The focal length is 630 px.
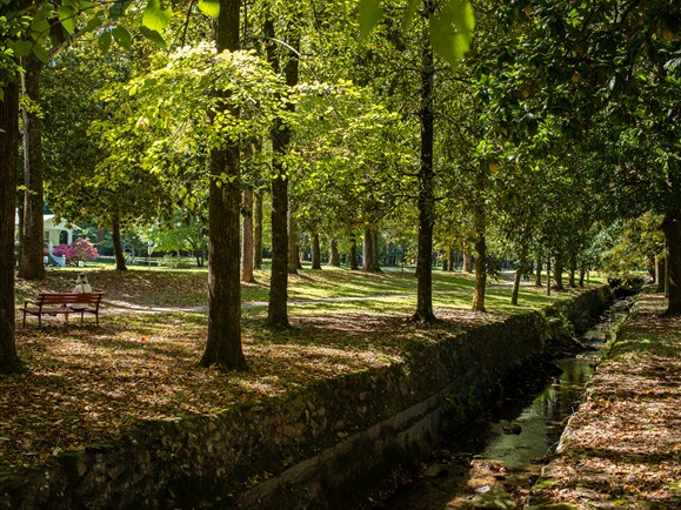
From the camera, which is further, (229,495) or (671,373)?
(671,373)

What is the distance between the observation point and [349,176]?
48.7ft

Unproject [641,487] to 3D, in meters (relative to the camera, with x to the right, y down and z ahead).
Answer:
(3.16, 2.44, 6.62)

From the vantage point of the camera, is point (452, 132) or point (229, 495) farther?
point (452, 132)

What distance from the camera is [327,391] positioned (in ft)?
32.2

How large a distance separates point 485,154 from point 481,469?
5382 mm

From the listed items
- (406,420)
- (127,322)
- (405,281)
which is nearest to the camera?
(406,420)

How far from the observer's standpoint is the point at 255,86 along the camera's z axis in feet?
29.2

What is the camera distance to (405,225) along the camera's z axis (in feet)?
69.1

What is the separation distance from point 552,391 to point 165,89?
12.9 m

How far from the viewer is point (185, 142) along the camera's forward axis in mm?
9109

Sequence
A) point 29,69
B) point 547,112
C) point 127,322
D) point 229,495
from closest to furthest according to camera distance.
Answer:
point 229,495 → point 547,112 → point 127,322 → point 29,69

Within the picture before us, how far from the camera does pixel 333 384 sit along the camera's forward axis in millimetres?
9992

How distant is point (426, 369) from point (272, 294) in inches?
172

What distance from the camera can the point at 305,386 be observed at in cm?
952

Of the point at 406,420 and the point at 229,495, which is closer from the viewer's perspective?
the point at 229,495

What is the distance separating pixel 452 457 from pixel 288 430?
4.26 meters

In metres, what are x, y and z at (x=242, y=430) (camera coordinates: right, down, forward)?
(-1.24, 2.23, 7.94)

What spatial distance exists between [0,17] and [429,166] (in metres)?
12.5

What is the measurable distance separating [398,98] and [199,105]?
858 centimetres

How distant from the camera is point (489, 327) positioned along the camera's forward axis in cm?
1783

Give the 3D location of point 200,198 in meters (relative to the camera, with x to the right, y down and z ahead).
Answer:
(-2.43, -0.99, 10.84)

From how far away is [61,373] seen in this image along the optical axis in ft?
29.8
